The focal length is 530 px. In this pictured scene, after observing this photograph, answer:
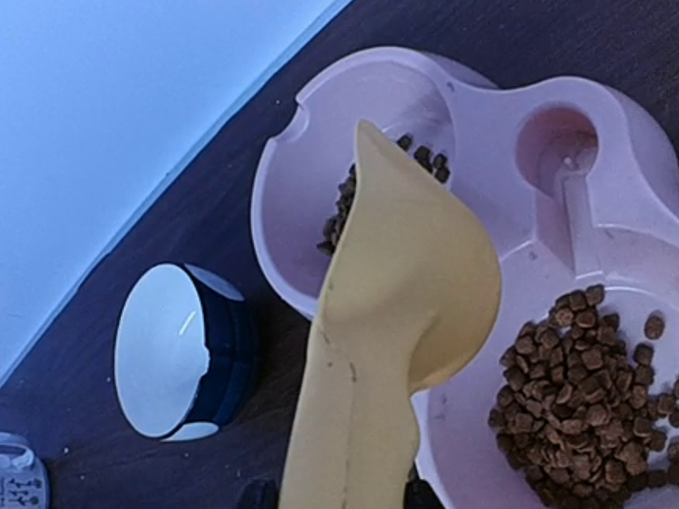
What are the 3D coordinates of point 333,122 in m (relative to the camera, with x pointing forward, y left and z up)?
(0.295, 0.003, 0.074)

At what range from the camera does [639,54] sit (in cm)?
21.2

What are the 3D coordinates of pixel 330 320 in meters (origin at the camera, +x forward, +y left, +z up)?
(0.107, 0.002, -0.013)

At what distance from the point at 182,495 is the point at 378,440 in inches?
13.44

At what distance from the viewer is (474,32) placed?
280mm

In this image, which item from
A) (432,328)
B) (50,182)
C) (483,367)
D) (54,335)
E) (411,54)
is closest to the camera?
(432,328)

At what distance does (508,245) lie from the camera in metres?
0.188

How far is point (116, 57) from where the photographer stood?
1.231 feet

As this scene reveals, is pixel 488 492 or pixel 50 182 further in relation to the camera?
pixel 50 182

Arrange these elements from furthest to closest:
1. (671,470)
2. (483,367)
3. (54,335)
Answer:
(54,335), (483,367), (671,470)

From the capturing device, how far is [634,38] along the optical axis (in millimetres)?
214

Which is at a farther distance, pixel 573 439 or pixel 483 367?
pixel 483 367

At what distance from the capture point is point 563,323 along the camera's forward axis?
20.1 centimetres

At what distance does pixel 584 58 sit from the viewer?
232 mm

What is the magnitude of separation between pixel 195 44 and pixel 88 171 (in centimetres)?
17.2

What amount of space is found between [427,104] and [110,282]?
393 mm

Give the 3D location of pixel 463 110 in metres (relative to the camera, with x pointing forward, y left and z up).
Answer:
(0.212, -0.052, 0.059)

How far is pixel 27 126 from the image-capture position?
40.0cm

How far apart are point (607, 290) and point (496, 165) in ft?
0.225

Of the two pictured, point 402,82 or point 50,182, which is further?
point 50,182

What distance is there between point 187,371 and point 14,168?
0.888ft

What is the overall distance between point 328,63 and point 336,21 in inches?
1.46

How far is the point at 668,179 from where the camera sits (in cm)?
17.5
